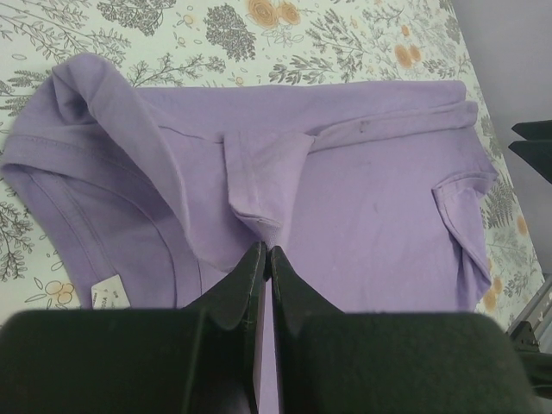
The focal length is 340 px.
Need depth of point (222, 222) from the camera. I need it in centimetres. ~24.9 centimetres
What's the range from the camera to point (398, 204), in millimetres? ~440 millimetres
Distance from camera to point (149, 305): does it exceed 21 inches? no
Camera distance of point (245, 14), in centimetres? ~35.9 centimetres
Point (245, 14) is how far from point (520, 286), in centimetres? ~63.4 centimetres
